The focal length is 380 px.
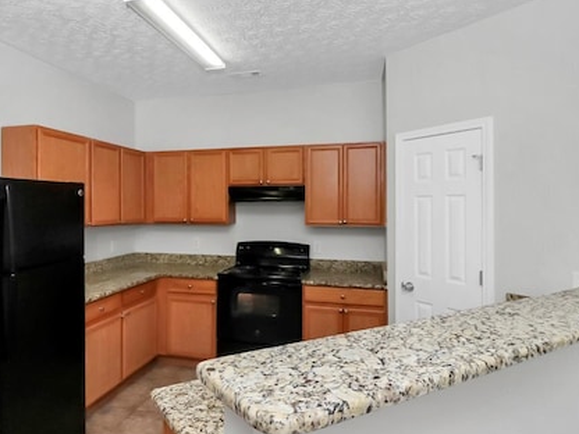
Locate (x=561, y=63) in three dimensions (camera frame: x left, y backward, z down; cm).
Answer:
(-141, -222, -82)

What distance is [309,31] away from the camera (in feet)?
8.52

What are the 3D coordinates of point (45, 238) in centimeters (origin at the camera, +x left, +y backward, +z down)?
(141, -199, 13)

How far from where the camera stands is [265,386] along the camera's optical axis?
65 cm

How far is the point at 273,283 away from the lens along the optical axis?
3.42 meters

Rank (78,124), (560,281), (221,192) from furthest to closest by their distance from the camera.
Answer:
(221,192) → (78,124) → (560,281)

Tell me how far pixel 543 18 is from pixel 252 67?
1.99 m

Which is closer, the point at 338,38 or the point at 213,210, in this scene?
the point at 338,38

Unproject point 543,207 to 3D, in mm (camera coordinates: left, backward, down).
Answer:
(-1360, -2308, -57)

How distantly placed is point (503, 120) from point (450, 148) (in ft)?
1.12

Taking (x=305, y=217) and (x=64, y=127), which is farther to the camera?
(x=305, y=217)

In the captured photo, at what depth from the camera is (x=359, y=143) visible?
364 cm

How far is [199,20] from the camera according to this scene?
2324 millimetres

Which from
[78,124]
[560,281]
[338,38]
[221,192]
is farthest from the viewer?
[221,192]

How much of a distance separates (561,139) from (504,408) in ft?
5.54

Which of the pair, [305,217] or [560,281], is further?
[305,217]

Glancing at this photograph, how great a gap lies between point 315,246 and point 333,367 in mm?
3285

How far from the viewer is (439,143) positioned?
9.07ft

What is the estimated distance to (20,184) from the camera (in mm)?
1805

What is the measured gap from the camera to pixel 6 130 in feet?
7.94

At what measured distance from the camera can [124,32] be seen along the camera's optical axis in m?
2.42

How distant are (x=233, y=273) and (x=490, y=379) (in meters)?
2.68

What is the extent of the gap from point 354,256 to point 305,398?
134 inches
